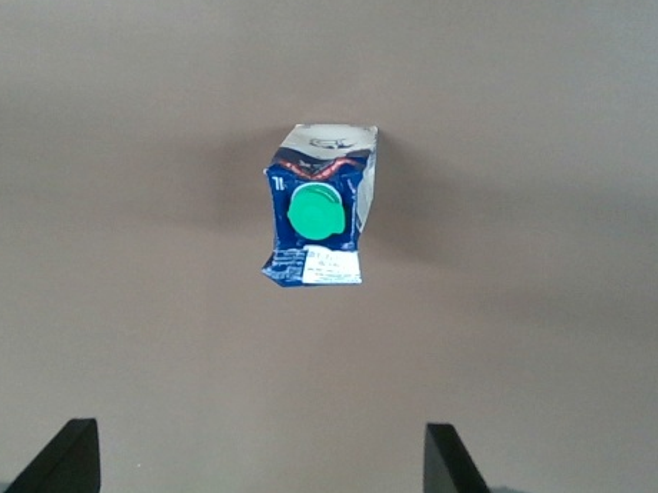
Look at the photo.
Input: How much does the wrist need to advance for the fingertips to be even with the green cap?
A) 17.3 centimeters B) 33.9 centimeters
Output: A
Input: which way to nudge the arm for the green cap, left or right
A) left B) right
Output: B
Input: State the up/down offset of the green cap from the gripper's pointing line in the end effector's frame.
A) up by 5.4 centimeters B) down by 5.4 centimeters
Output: A
